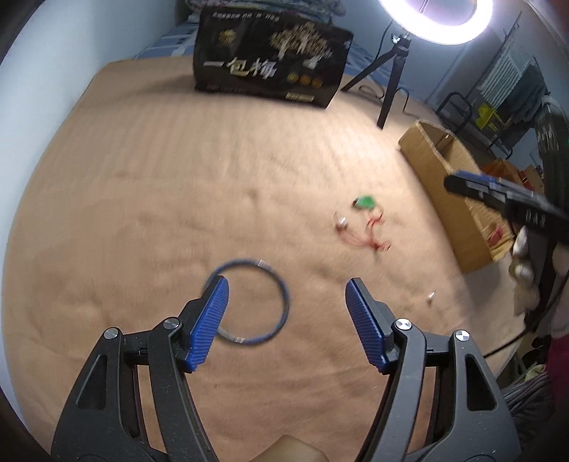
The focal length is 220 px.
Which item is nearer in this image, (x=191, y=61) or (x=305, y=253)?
(x=305, y=253)

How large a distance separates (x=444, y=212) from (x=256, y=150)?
0.281 meters

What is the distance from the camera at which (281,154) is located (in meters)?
0.252

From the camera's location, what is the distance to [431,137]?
33.4 cm

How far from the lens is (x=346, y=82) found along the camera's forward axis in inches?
17.44

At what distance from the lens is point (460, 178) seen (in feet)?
0.457

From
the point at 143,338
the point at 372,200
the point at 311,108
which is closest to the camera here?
the point at 143,338

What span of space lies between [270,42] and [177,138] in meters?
0.196

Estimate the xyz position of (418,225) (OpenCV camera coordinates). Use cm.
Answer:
(17.8, 0.0, 25.7)

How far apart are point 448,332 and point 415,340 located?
226mm

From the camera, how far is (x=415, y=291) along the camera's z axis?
0.208 metres

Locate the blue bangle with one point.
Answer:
(249,302)

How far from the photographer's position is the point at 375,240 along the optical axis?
0.739 ft

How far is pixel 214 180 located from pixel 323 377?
211 millimetres

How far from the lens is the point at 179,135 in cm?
23.1

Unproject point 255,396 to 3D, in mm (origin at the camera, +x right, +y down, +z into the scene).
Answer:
(-23, 133, 131)

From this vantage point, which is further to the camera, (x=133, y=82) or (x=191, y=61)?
(x=191, y=61)

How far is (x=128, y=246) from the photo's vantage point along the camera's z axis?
15.7 centimetres
